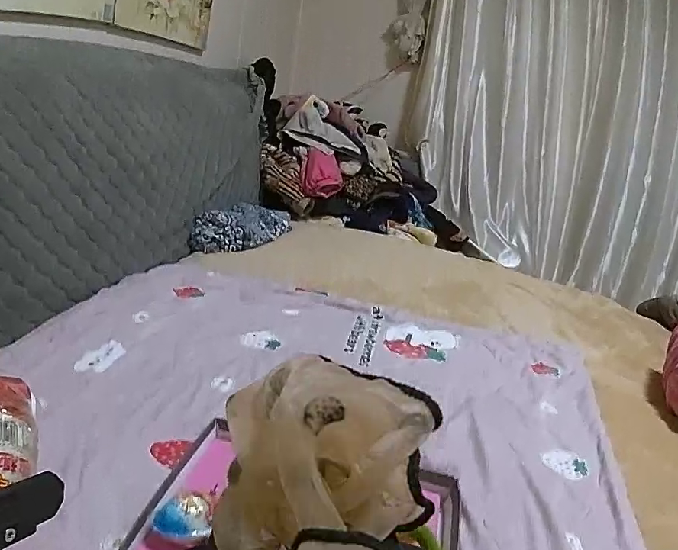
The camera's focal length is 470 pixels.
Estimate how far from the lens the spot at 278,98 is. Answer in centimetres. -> Approx. 224.0 centimeters.
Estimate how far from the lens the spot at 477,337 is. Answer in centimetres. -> Approx. 94.2 centimeters.
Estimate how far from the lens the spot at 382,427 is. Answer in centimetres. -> Approx. 10.4 centimeters.
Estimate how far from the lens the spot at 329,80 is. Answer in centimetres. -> Approx. 266.0 centimeters.
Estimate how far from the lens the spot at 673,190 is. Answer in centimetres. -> Approx. 230.5 centimeters.
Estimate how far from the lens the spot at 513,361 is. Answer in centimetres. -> Approx. 86.2 centimeters.
